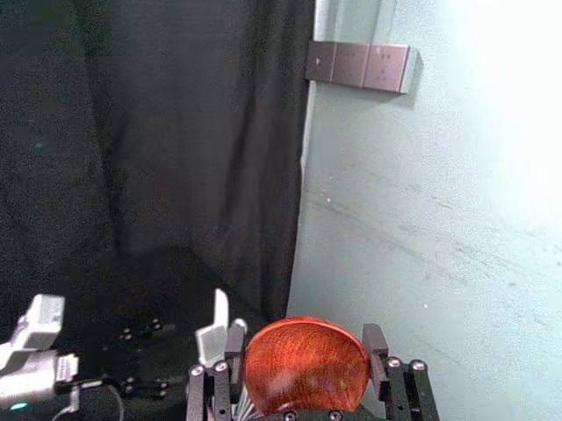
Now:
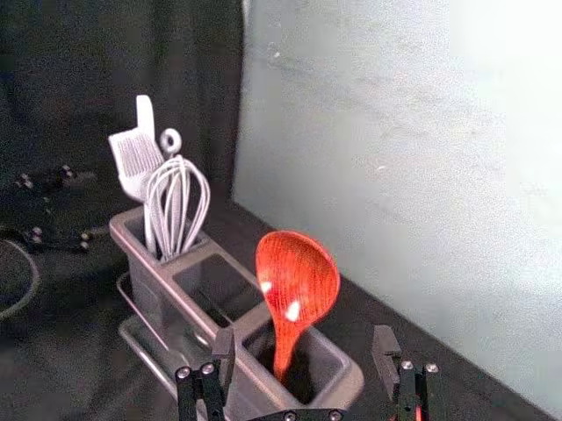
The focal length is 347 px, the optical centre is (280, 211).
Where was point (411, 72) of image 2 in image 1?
[447, 226]
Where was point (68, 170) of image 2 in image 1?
[156, 323]
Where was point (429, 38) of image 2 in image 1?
[461, 200]
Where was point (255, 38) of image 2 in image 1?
[311, 185]
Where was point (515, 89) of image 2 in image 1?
[547, 251]
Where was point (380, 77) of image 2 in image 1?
[420, 227]
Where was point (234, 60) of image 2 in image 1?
[293, 203]
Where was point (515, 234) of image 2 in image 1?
out of view
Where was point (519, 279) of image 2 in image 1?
out of view
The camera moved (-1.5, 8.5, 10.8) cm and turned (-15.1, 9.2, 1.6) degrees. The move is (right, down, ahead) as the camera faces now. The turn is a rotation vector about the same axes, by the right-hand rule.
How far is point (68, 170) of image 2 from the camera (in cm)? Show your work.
In image 1: (156, 323)
Lens distortion: small
Corrected for the turn = (156, 323) rotated by (15.1, -9.2, -1.6) degrees = (99, 236)
Disparity in y = 236 - 170 = 66 px
Pixels from centre = 236 - 211 = 25 px
Depth = (focal length × move down - pixels from centre × move ahead) / disparity = (347 × 8.5 - 25 × 10.8) / 66 = (2949.5 - 270) / 66 = 2679.5 / 66 = 40.6 cm
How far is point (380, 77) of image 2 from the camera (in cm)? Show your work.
In image 1: (420, 227)
Lens distortion: small
Corrected for the turn = (420, 227) rotated by (15.1, -9.2, -1.6) degrees = (360, 133)
Disparity in y = 133 - 77 = 56 px
Pixels from centre = 133 - 211 = -78 px
Depth = (focal length × move down - pixels from centre × move ahead) / disparity = (347 × 8.5 - (-78) × 10.8) / 56 = (2949.5 - (-842.4)) / 56 = 3791.9 / 56 = 67.7 cm
